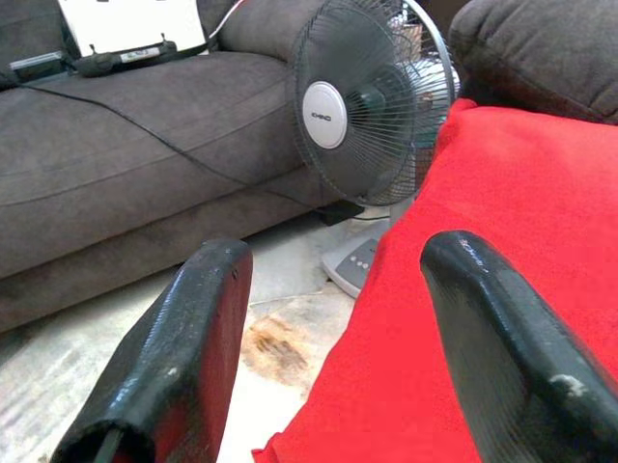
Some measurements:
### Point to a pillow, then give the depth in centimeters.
546,53, 33.3 cm

